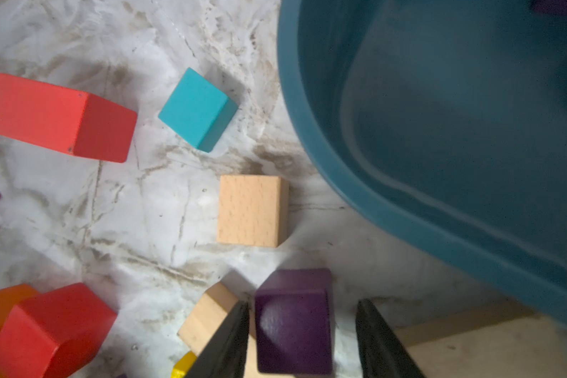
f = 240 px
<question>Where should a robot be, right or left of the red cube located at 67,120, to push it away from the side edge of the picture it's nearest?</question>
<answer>left</answer>
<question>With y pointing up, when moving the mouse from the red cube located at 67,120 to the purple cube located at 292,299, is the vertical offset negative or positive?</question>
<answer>negative</answer>
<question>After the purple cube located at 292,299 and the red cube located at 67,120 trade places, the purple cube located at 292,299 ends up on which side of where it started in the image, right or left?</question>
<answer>left</answer>
